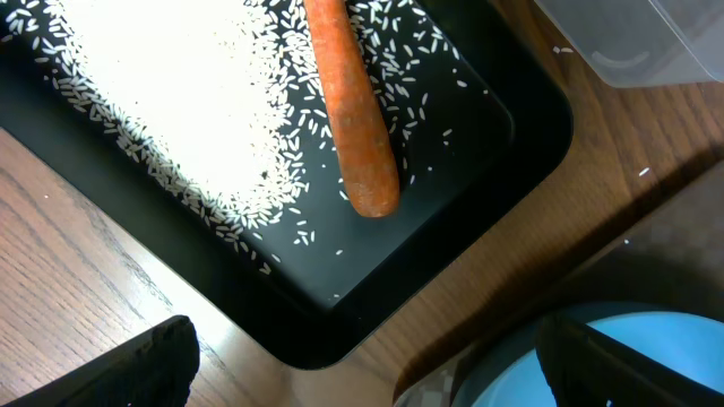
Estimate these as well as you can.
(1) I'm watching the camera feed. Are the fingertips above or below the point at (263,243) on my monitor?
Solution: below
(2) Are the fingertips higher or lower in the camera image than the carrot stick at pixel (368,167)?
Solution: lower
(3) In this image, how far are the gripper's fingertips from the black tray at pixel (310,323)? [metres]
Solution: 0.133 m
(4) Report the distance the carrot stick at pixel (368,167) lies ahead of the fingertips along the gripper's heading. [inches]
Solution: 3.9 in
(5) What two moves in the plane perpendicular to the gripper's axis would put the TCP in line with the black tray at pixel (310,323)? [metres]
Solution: left 0.032 m, down 0.088 m
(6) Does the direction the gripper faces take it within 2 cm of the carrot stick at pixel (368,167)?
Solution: yes
